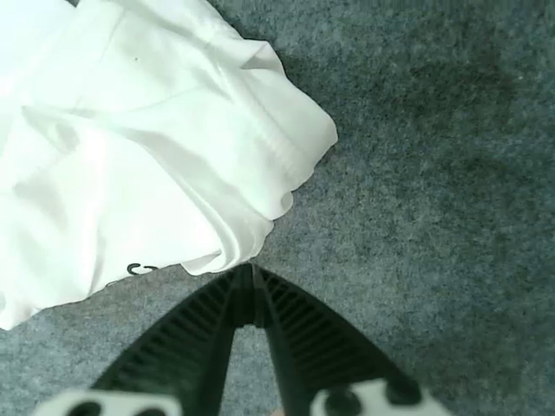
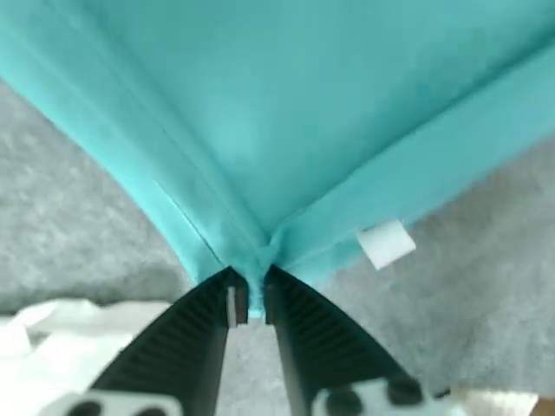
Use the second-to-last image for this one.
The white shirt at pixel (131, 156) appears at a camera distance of 6 in.
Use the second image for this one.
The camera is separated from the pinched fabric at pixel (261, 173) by 5 in.
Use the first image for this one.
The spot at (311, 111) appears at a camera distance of 7 in.
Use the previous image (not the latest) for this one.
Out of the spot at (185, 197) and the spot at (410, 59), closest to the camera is the spot at (185, 197).
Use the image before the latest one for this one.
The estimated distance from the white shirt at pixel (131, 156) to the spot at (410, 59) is 5 in.
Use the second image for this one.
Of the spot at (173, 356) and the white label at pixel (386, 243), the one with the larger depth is the white label at pixel (386, 243).
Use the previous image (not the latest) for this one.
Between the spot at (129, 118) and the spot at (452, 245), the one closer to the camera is the spot at (129, 118).
